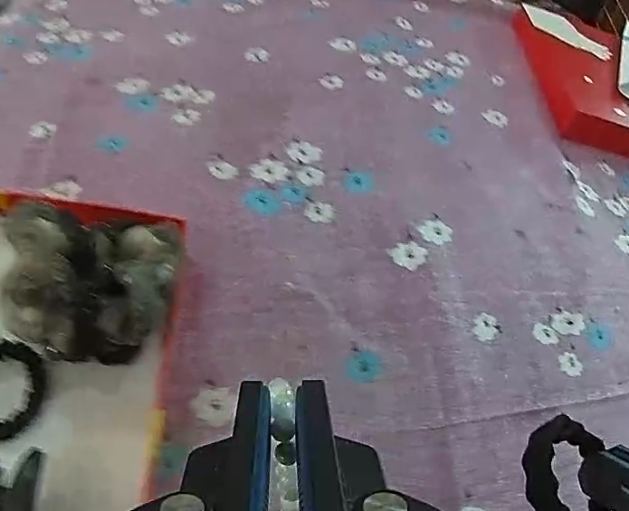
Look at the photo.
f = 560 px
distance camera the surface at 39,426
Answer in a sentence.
The surface at 39,426 sits 10.2 in from the camera.
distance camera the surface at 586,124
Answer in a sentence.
The surface at 586,124 sits 19.9 in from the camera.
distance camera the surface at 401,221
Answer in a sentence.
The surface at 401,221 sits 16.0 in from the camera.
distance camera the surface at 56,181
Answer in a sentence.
The surface at 56,181 sits 14.7 in from the camera.
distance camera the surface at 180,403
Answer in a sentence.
The surface at 180,403 sits 11.6 in from the camera.
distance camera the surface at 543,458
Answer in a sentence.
The surface at 543,458 sits 7.3 in from the camera.
